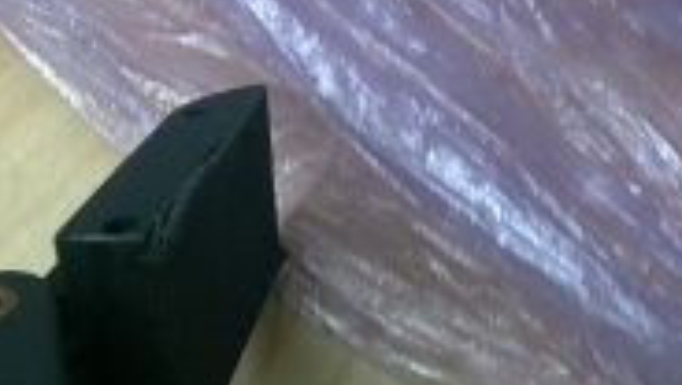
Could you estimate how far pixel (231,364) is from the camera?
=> Around 8.3 centimeters.
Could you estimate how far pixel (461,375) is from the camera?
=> Around 10.0 centimeters.
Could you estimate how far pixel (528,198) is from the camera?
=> Around 10.8 centimeters.
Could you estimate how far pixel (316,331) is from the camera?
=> Around 10.5 centimeters.
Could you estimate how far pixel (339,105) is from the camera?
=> Around 11.7 centimeters.
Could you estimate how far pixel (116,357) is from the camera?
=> Around 7.1 centimeters.
